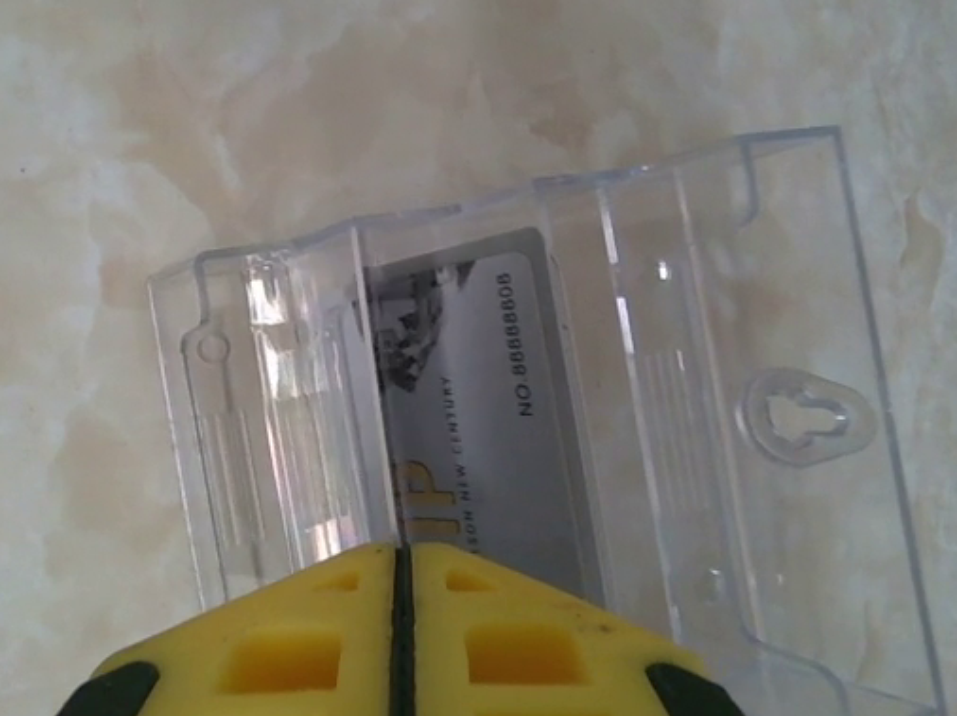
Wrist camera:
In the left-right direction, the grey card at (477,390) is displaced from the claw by 1.3 centimeters right.
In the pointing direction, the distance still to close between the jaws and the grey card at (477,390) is 4.3 centimeters.
